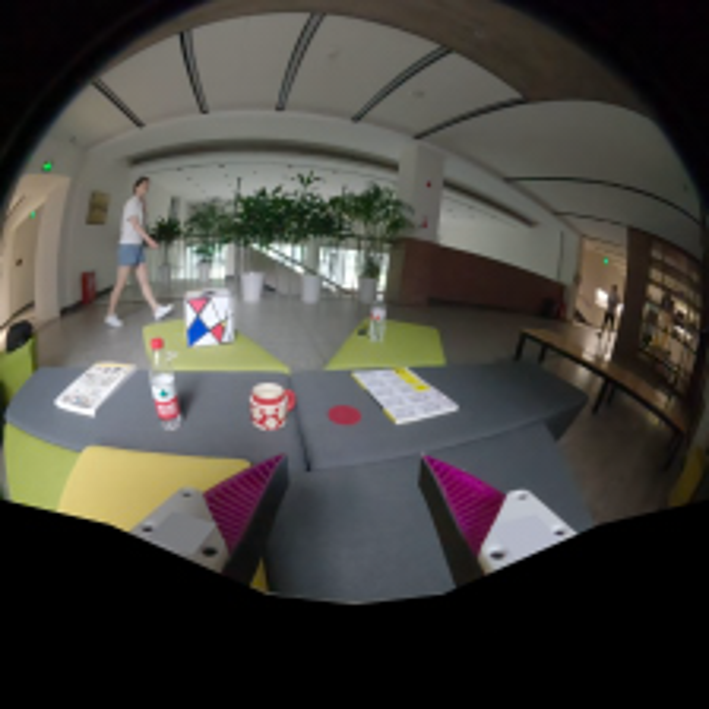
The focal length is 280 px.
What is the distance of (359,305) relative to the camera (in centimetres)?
441.4

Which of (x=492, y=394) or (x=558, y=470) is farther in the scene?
(x=492, y=394)

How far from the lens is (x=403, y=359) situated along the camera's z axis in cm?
120.6

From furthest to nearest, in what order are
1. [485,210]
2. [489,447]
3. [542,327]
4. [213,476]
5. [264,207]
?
1. [485,210]
2. [542,327]
3. [264,207]
4. [489,447]
5. [213,476]

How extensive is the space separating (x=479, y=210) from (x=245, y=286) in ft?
24.775

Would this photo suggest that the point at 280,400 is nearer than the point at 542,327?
Yes

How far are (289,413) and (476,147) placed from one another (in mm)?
5063

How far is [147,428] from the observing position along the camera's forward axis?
527 mm

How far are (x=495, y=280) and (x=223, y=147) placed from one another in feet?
22.306

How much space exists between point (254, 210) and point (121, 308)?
2.584 m

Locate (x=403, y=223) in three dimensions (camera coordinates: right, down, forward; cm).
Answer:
(76.2, -205.3, 397.8)

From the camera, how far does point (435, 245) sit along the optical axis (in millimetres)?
4626

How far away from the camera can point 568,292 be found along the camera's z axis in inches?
270.26

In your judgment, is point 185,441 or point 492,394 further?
point 492,394

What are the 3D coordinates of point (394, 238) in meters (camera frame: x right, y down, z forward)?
(0.666, -1.959, 4.426)

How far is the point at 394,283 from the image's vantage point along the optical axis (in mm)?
4881

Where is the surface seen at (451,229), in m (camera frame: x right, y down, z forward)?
(4.056, -5.249, 10.390)

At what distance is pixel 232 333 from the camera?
1112 millimetres

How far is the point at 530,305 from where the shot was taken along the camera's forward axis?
6.453 m

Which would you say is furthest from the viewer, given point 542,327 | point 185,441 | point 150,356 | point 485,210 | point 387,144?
point 485,210

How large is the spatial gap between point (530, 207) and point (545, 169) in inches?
119.11

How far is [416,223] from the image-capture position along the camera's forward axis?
4305 millimetres

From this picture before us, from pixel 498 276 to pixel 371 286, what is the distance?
3.419 meters
